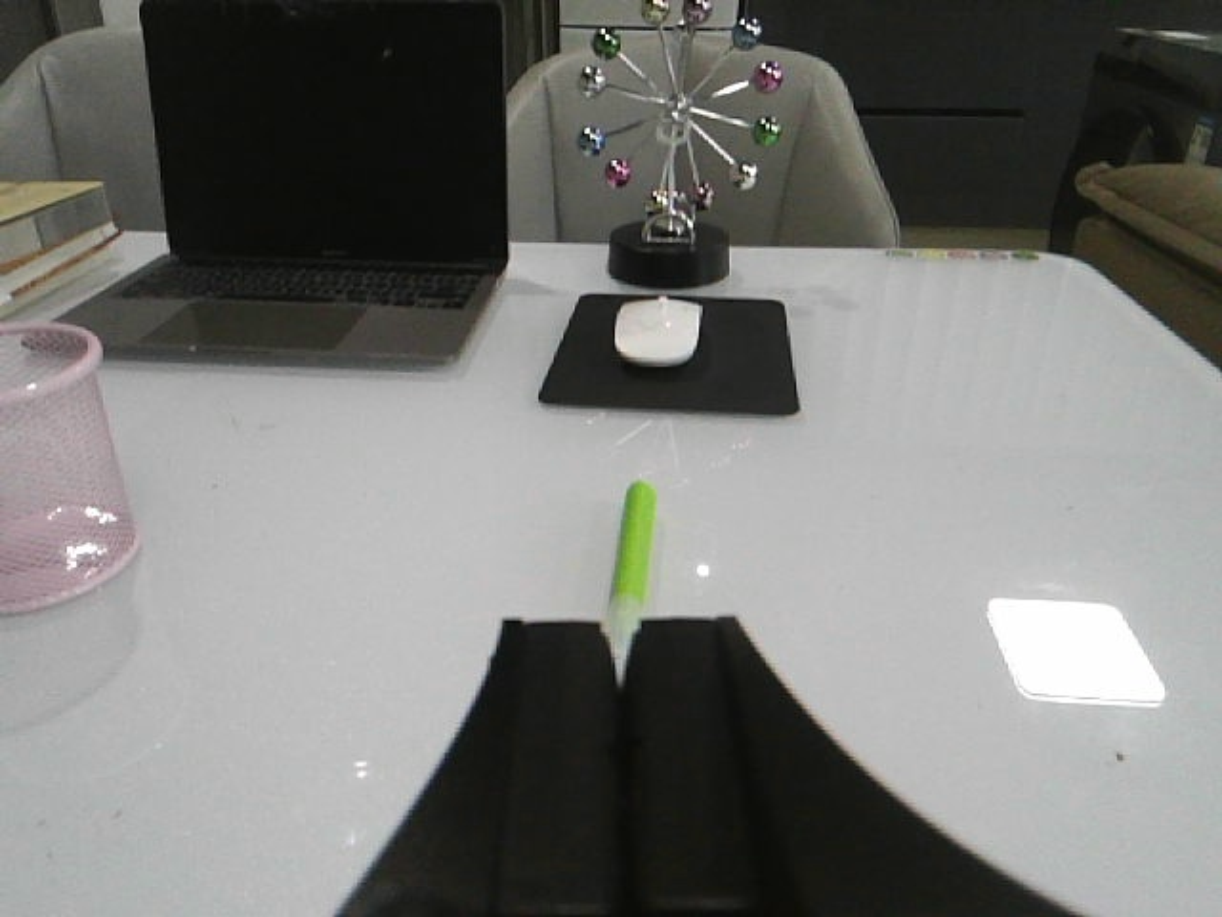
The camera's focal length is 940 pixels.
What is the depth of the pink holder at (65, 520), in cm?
42.2
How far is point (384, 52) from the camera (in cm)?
76.7
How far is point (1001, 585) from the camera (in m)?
0.43
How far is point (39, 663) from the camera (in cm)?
37.7
